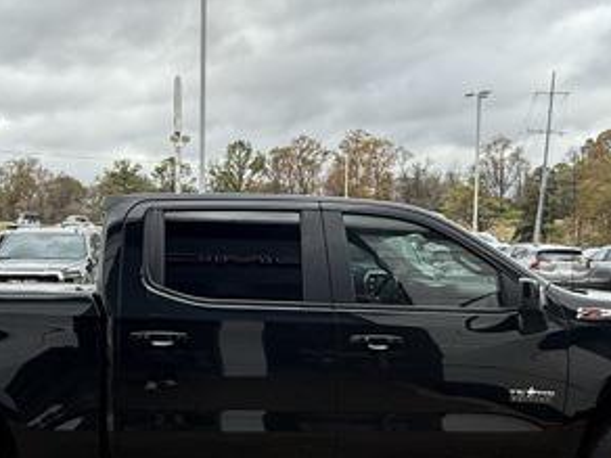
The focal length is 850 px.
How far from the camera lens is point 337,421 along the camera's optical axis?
4221 millimetres

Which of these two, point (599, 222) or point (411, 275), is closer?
point (411, 275)

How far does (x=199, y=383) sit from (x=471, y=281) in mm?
1534

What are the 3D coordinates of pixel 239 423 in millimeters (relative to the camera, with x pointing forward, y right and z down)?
(4114, -324, 959)

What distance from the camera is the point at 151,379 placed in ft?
13.3

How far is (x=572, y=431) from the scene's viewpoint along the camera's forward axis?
449 cm

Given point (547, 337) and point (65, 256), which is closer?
point (547, 337)

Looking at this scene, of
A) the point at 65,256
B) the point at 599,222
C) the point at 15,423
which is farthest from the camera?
the point at 599,222

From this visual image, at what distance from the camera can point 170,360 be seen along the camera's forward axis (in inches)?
160

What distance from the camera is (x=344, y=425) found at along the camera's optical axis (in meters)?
4.23

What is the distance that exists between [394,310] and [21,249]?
1242 cm

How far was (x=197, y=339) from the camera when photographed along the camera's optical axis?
4102 mm

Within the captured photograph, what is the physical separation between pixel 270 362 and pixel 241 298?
1.18ft

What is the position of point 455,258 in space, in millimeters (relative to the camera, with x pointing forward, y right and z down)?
(4607, 781, 165)

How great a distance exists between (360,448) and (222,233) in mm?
1302

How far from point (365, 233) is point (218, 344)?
100 cm

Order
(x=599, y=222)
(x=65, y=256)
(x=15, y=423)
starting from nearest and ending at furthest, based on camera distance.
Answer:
(x=15, y=423) → (x=65, y=256) → (x=599, y=222)

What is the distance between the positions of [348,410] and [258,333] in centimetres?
60

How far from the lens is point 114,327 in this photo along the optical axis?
405 centimetres

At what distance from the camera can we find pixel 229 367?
4.12 meters

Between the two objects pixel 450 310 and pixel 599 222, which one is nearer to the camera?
pixel 450 310

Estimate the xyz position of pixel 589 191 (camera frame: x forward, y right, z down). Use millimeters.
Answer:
(78954, 24837, -3040)

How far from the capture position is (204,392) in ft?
13.4
